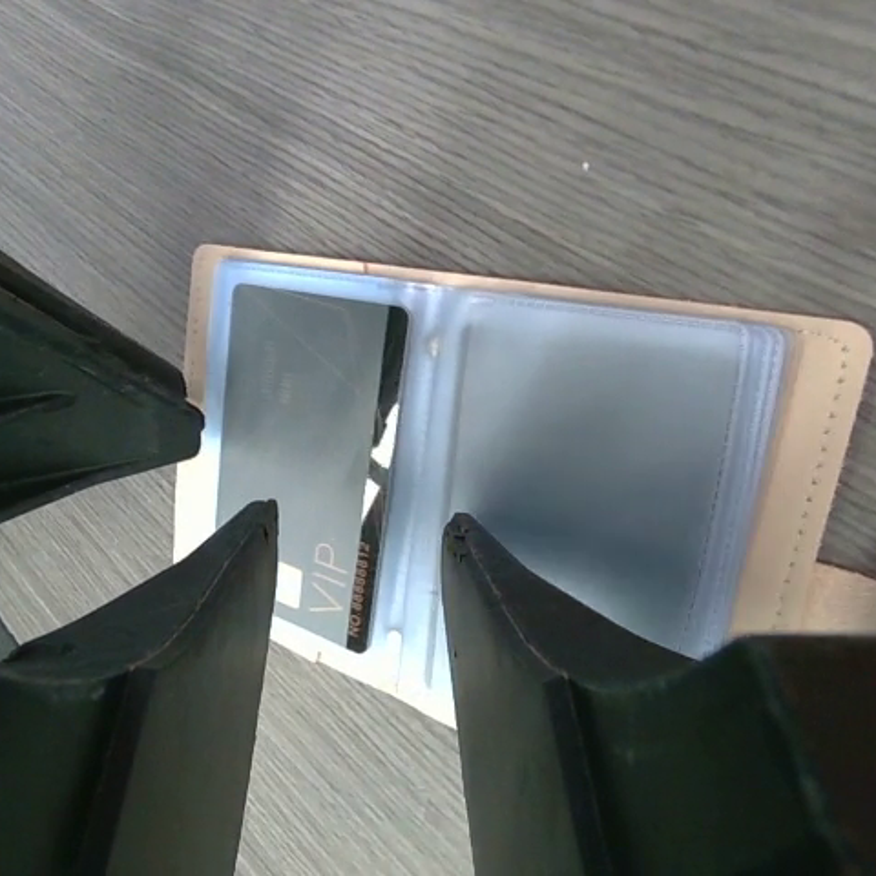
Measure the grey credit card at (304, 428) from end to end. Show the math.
True size ≈ 8.6 cm
Edges: (282, 615), (321, 298)
Size in the image = sqrt((321 - 282)^2 + (615 - 298)^2) = 319 px
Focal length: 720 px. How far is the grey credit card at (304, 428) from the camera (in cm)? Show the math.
Depth = focal length * true size / size in the image = 720 * 8.6 / 319 = 19.4 cm
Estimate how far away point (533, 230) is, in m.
0.147
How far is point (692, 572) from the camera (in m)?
0.136
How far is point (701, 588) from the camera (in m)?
0.135
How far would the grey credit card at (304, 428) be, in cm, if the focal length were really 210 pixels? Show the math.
Depth = focal length * true size / size in the image = 210 * 8.6 / 319 = 5.7 cm
